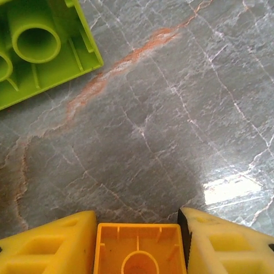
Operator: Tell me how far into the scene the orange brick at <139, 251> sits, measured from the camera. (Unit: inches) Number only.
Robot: 3.1
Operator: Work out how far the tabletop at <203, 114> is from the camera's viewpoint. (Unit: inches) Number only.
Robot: 3.6
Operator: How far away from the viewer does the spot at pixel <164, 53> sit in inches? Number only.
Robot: 3.5
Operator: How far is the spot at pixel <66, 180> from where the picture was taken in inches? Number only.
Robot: 3.6
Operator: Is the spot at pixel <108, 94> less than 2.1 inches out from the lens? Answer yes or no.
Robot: no
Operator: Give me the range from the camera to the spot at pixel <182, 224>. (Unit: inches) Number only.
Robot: 3.3
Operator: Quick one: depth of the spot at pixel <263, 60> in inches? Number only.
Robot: 3.6
